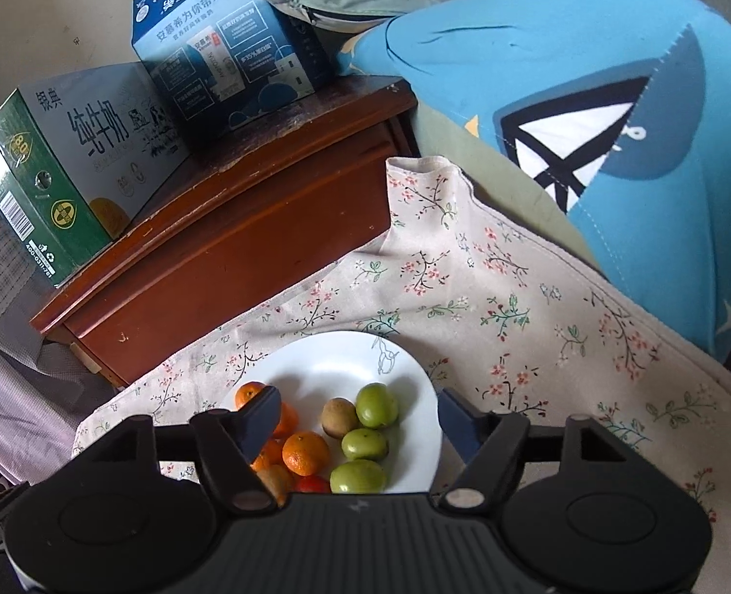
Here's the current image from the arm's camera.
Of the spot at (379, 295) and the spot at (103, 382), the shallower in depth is the spot at (379, 295).
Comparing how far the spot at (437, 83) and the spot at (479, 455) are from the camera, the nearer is the spot at (479, 455).
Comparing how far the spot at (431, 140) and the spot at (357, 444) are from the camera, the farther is the spot at (431, 140).
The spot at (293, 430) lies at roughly 0.264 m from the camera.
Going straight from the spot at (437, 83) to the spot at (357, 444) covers 0.260 m.
